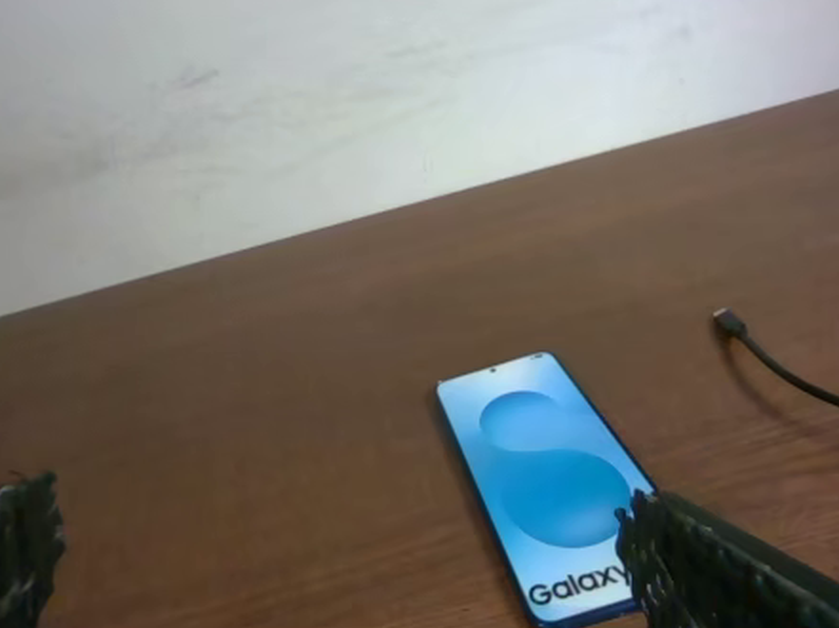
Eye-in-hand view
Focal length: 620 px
Measure how far the phone is from the gripper's fingertips. In cm, please.
Approx. 23.2 cm.
